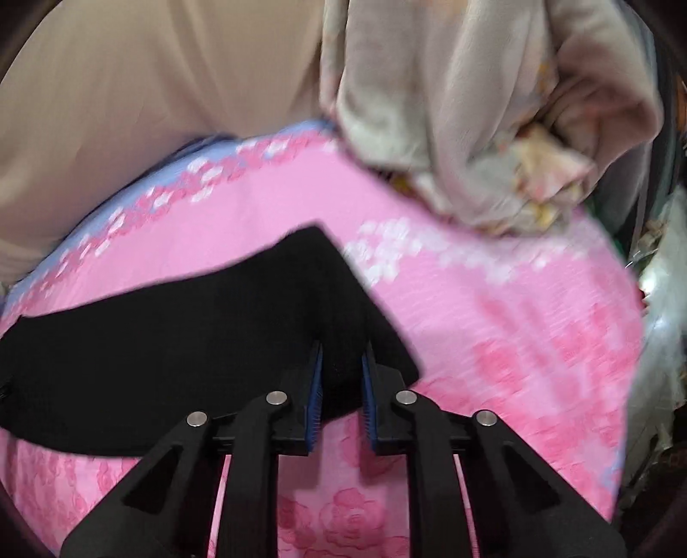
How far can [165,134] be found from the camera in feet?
1.151

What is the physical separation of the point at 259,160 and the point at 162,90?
256 millimetres

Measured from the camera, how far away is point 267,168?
12.36 inches

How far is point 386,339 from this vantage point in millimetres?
134

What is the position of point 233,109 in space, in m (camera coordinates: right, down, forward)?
(-0.187, -0.296, 0.351)

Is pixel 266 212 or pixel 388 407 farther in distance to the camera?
pixel 266 212

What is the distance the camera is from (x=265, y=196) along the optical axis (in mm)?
269

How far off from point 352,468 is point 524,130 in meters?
0.362

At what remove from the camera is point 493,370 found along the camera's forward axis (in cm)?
12.9

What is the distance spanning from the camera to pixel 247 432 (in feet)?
0.204

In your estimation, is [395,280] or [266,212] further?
[266,212]

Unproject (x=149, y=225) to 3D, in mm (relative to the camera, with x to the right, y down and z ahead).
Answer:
(-265, -78, 285)

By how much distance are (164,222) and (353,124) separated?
10.59 inches

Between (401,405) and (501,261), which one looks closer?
(401,405)

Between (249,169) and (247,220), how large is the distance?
126 mm

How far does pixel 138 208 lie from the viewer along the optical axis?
0.331 m

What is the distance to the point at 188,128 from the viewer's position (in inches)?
14.38

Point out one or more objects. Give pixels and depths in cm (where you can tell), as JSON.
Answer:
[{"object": "crumpled beige blanket", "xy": [472, 107], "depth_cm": 16.7}, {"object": "black pants", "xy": [180, 344]}]
